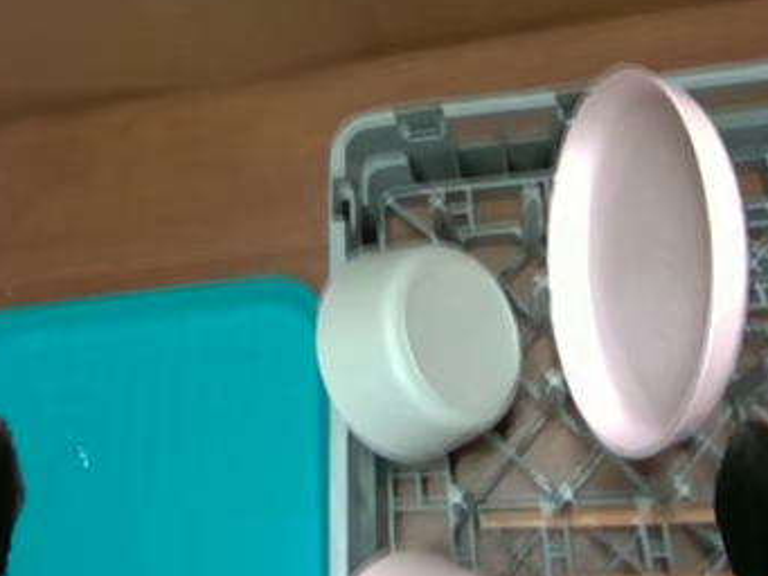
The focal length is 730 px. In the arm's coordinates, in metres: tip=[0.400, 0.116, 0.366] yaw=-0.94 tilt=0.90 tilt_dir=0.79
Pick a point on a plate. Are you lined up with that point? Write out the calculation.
Plate: pixel (649, 259)
Where the gripper would land, going straight down: (496, 528)
Offset right in the image ≈ 0.086 m
Offset up in the image ≈ 0.117 m
Image right, in the arm's axes = (cos(yaw), sin(yaw)) = (cos(-0.94), sin(-0.94)) = (0.590, -0.808)
Image up, in the arm's axes = (-sin(yaw), cos(yaw)) = (0.808, 0.590)
Move = offset right × image right + offset up × image up = 0.086 × (0.590, -0.808) + 0.117 × (0.808, 0.590) = (0.145, 0.000) m
Goal = tip + move = (0.400, 0.116) + (0.145, 0.000) = (0.545, 0.116) m
Length of the move = √(0.145² + 0.000²) = 0.145 m
Lined up (within 0.02 m)? 0.145 ≥ 0.02, so no
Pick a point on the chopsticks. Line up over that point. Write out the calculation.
Chopsticks: pixel (597, 514)
Where the gripper would land, going straight down: (496, 528)
Offset right in the image ≈ 0.056 m
Offset up in the image ≈ 0.007 m
Image right, in the arm's axes = (cos(yaw), sin(yaw)) = (cos(-0.94), sin(-0.94)) = (0.590, -0.808)
Image up, in the arm's axes = (-sin(yaw), cos(yaw)) = (0.808, 0.590)
Move = offset right × image right + offset up × image up = 0.056 × (0.590, -0.808) + 0.007 × (0.808, 0.590) = (0.039, -0.041) m
Goal = tip + move = (0.400, 0.116) + (0.039, -0.041) = (0.439, 0.075) m
Length of the move = √(0.039² + (-0.041)²) = 0.057 m
Lined up to begin with (within 0.02 m)? 0.057 ≥ 0.02, so no
